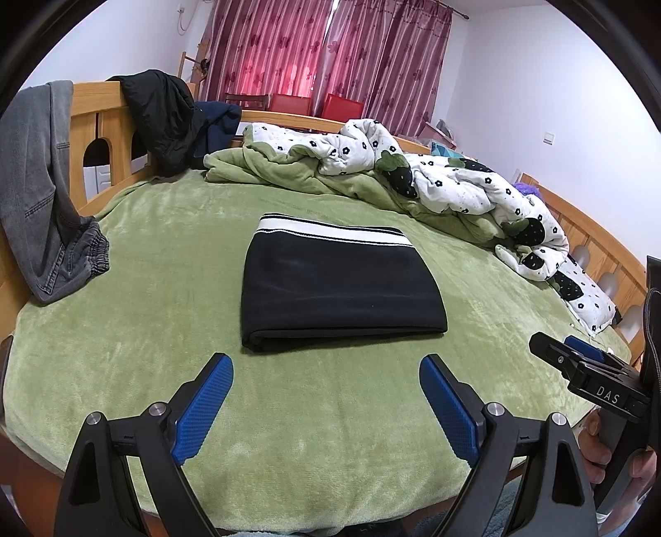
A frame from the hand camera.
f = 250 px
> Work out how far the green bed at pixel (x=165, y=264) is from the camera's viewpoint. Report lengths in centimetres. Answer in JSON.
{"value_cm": 40.3}
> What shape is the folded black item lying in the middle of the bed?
It is roughly rectangular, looking wider toward the near edge.
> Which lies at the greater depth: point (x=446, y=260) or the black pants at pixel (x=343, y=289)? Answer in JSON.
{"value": "point (x=446, y=260)"}
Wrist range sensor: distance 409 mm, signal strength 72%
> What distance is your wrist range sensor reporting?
My wrist range sensor reports a distance of 409 mm.
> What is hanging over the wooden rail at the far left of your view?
A gray denim garment
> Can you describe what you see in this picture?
A folded black garment with a white stripe lies on a bed with a green cover, with a bunched-up patterned quilt behind it, clothes hung over the wooden rail, pinkish-red curtains in the background and gripper jaws with blue pads in front.
